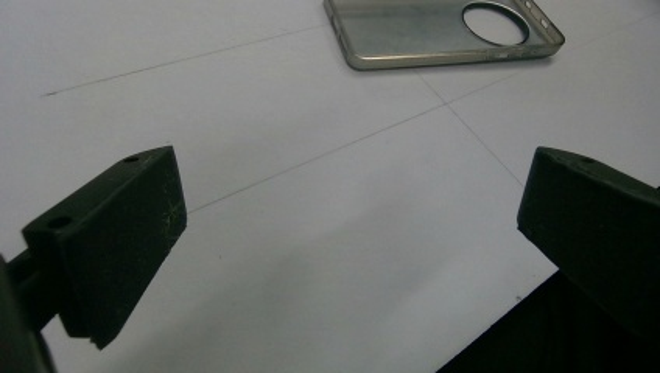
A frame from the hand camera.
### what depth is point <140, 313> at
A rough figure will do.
About 5 inches.

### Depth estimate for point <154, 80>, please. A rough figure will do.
About 7 inches.

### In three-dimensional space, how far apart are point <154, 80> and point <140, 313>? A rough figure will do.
About 5 inches.

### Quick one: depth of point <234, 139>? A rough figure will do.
About 7 inches.

